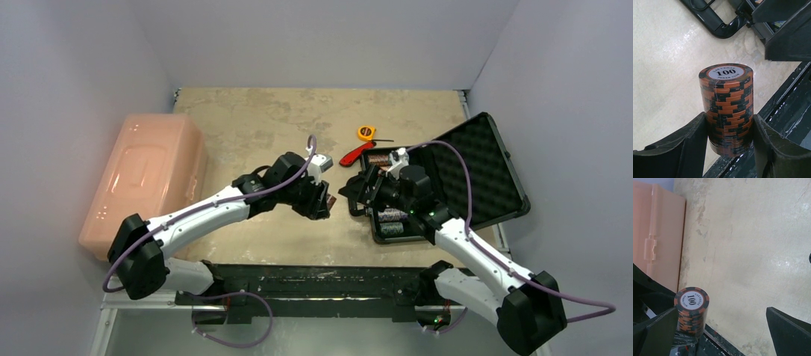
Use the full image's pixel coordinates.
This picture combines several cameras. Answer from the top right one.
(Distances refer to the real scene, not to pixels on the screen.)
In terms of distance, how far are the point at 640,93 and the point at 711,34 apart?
14.3 centimetres

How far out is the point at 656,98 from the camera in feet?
0.835

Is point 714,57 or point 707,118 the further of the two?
point 714,57

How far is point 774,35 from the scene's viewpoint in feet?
0.289

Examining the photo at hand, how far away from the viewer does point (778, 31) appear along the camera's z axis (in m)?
0.086

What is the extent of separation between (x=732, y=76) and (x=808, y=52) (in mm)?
49

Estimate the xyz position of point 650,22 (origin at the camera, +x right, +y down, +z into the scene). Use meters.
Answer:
(-0.102, -0.096, 0.241)

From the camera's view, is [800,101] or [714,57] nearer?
[714,57]

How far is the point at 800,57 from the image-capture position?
90 millimetres

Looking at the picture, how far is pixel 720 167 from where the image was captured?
12.02 inches

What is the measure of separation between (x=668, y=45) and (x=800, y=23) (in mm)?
212

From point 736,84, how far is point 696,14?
0.187 metres

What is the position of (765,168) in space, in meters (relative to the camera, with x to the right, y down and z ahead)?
(0.023, 0.042, 0.082)

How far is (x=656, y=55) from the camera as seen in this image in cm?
24.8

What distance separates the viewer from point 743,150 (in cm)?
12.7

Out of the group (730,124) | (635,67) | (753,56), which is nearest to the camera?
(730,124)

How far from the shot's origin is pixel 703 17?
247mm

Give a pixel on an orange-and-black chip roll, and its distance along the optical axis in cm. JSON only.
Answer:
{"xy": [726, 107], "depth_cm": 10.7}
